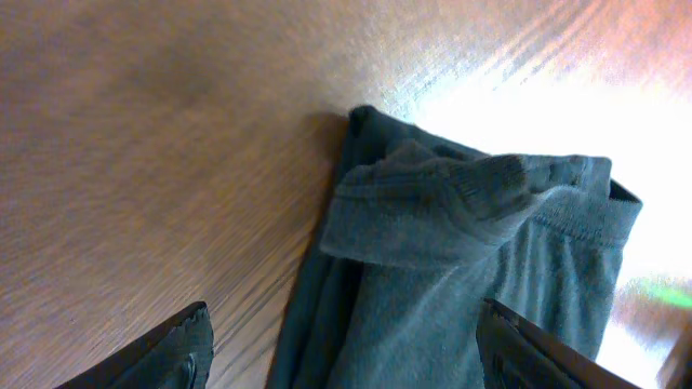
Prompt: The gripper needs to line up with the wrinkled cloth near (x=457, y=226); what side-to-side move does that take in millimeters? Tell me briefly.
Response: 40 mm right to line up with the wrinkled cloth near (x=457, y=226).

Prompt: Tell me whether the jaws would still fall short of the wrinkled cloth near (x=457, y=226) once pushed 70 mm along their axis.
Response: no

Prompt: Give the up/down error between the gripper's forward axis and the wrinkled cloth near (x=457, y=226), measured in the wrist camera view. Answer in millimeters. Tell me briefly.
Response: Should be 8 mm up.

